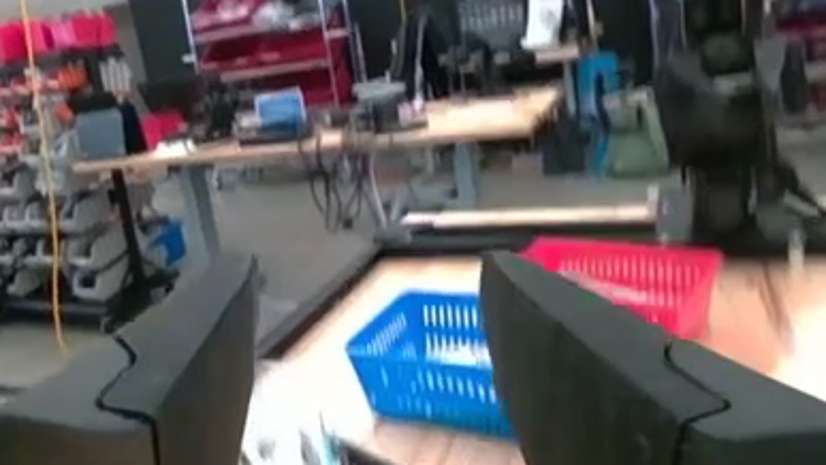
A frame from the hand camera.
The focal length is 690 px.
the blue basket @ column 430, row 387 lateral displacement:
69 mm to the right.
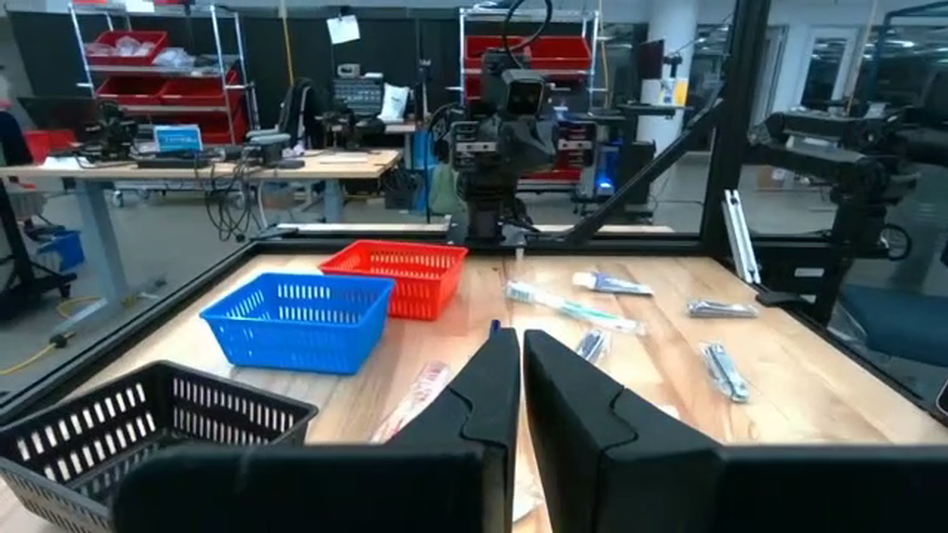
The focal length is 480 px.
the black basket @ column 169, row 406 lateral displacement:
242 mm to the left.
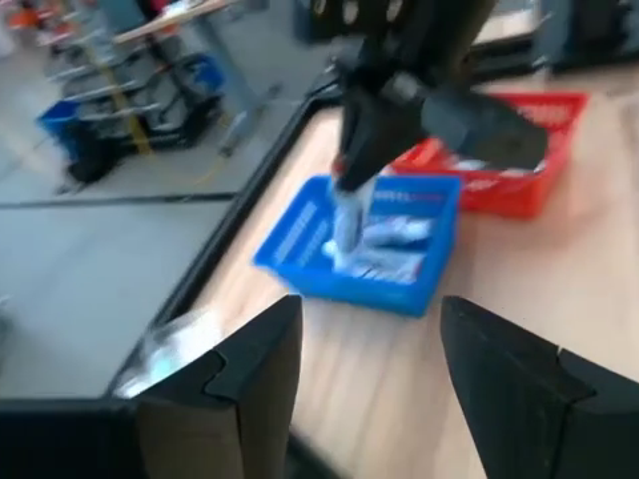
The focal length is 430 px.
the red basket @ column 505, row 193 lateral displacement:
126 mm to the right.
